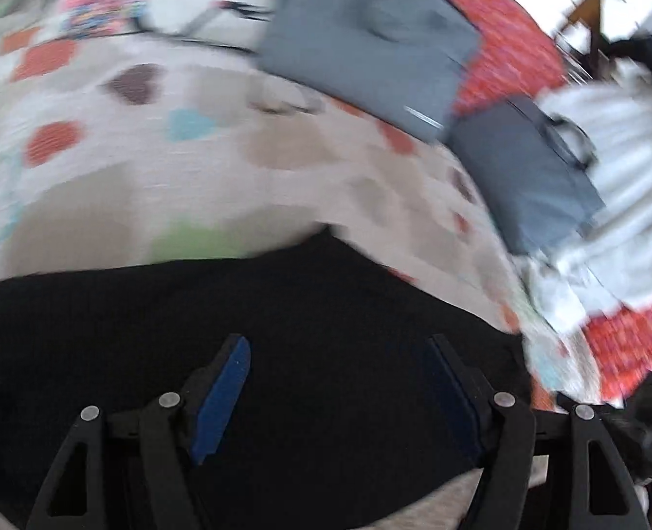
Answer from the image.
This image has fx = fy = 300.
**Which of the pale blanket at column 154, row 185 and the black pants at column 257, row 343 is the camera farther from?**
pale blanket

